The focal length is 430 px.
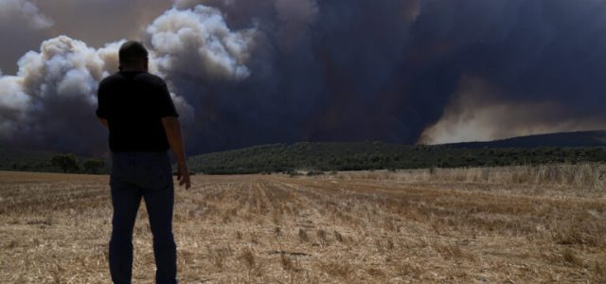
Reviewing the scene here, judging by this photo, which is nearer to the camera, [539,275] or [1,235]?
[539,275]

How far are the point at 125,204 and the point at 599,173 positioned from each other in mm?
25485

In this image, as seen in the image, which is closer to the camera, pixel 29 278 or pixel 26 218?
pixel 29 278

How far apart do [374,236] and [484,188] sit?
17.7 metres

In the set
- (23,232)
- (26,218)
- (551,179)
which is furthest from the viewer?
(551,179)

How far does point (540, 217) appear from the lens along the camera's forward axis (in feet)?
35.6

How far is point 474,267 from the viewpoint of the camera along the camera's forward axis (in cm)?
549

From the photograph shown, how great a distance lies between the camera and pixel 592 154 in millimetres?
61125

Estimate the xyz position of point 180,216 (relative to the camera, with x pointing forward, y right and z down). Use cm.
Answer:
(1145, -325, 197)

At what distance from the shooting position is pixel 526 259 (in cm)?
588

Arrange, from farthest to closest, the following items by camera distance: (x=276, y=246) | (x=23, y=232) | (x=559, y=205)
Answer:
(x=559, y=205)
(x=23, y=232)
(x=276, y=246)

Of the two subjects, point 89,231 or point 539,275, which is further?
point 89,231

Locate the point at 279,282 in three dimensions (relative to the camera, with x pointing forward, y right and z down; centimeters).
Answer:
(480, -26, 156)

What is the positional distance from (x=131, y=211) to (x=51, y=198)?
16.7 metres

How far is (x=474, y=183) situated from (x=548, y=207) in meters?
19.4

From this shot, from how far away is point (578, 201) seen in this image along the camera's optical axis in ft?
47.0

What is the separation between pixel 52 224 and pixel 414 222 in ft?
27.5

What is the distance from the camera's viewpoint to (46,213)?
39.7ft

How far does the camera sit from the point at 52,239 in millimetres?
7664

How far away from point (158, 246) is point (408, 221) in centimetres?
805

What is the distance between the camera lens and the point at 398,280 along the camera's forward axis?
4.91 metres

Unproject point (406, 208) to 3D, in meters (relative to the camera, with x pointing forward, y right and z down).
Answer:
(13.47, 3.23, 2.08)

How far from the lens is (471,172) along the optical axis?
3578 cm
